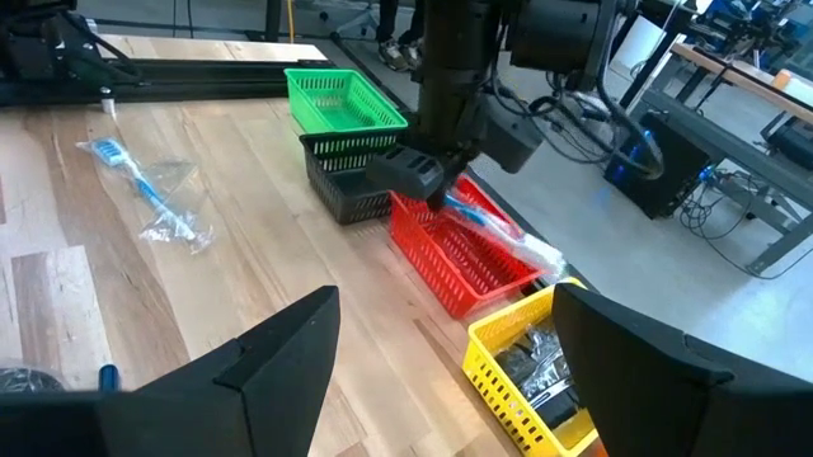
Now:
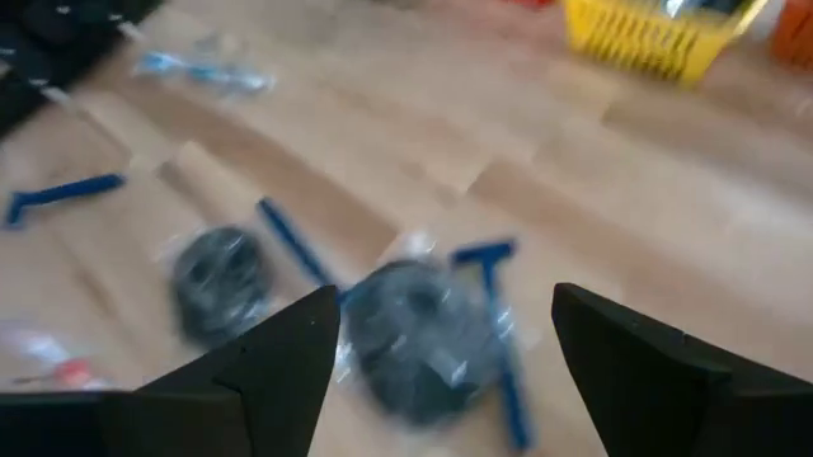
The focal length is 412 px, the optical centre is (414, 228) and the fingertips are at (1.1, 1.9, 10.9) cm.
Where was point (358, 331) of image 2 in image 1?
out of view
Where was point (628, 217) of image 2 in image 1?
out of view
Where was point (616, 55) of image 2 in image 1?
[489, 401]
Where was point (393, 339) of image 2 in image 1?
out of view
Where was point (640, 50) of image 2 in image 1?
[505, 410]
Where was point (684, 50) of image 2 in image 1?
[534, 437]
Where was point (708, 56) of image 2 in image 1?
[548, 454]
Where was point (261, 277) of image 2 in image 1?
out of view
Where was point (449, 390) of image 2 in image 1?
out of view
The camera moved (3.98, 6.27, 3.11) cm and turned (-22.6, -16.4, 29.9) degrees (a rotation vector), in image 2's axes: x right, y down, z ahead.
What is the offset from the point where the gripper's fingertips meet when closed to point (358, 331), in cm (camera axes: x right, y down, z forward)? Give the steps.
Match in image 1: out of view, so can't triangulate
Estimated depth ≈ 24.9 cm
Right of the camera = (x − centre x) × depth ÷ focal length = (358 − 414) × 24.9 ÷ 412 = -3.4 cm
Down from the camera = (y − centre y) × depth ÷ focal length = (331 − 228) × 24.9 ÷ 412 = 6.2 cm
From the fingertips = (right, down, depth) − fingertips = (-3.4, 6.2, 24.9) − (1.1, 1.9, 10.9) = (-4.5, 4.3, 14.0) cm
Would closing now pinch that exact spot? no
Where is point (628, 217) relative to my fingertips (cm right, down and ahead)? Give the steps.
Match in image 1: out of view, so can't triangulate
Estimated depth ≈ 24.6 cm
Right of the camera = (x − centre x) × depth ÷ focal length = (628 − 414) × 24.6 ÷ 412 = 12.8 cm
Down from the camera = (y − centre y) × depth ÷ focal length = (217 − 228) × 24.6 ÷ 412 = -0.7 cm
From the fingertips = (right, down, depth) − fingertips = (12.8, -0.7, 24.6) − (1.1, 1.9, 10.9) = (11.7, -2.6, 13.7) cm
Would closing now pinch that exact spot? no
